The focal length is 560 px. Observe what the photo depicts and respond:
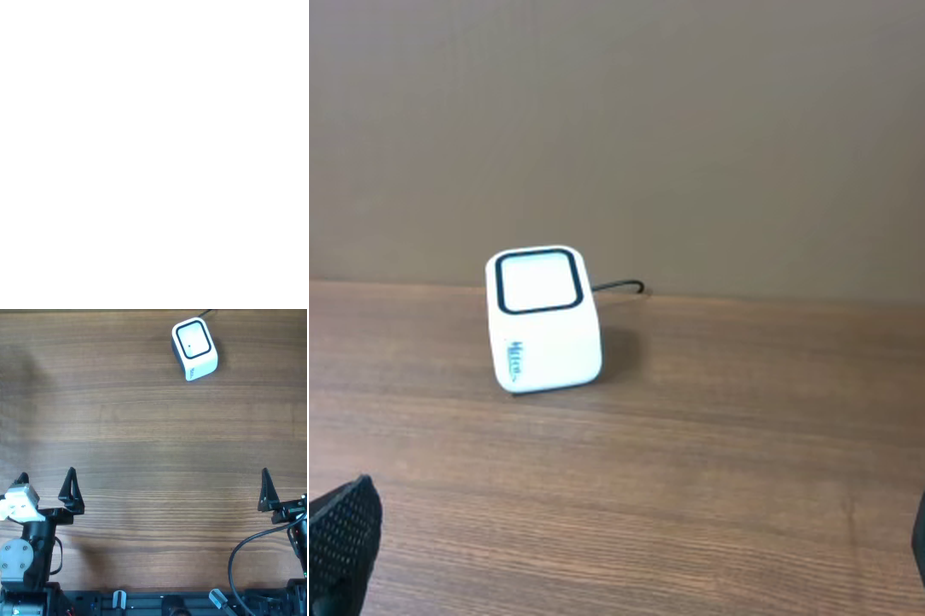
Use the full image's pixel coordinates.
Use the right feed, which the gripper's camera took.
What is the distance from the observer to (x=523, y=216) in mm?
648

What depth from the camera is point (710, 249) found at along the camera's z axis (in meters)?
0.619

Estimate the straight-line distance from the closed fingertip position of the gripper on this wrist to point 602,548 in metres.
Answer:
0.256

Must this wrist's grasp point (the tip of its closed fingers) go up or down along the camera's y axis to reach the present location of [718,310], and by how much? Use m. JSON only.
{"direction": "up", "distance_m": 0.032}

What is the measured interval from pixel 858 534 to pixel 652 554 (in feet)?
0.411

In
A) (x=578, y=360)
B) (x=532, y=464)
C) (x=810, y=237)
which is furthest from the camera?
(x=810, y=237)

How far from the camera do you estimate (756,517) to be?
13.48 inches

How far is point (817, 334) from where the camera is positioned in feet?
1.802

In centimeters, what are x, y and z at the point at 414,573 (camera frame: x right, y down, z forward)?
(-11.4, 15.0, 31.9)

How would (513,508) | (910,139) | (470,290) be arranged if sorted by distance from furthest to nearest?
(470,290) → (910,139) → (513,508)

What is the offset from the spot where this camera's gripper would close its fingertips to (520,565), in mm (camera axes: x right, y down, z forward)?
(-60, 112, 225)

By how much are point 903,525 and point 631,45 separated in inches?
18.64

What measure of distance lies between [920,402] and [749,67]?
0.344 meters

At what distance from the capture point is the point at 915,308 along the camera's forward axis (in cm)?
59.0

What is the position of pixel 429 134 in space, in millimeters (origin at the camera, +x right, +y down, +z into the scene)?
(-207, -193, 626)

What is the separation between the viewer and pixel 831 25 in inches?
19.57

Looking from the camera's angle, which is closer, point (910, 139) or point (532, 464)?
point (532, 464)

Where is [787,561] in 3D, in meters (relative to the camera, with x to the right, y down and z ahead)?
(0.097, 0.145, 0.311)

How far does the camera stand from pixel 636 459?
39.9 cm

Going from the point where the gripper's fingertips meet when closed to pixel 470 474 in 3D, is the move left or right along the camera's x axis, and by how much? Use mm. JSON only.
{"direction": "left", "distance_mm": 106}

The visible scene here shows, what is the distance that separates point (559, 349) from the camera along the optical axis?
1.542 ft

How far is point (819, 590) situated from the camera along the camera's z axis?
0.292m

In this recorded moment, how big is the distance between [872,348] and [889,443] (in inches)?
5.70

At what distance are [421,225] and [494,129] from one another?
0.514 feet

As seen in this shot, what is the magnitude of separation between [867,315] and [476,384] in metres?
0.407

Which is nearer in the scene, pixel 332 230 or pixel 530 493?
pixel 530 493

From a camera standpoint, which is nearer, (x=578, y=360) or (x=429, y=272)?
(x=578, y=360)
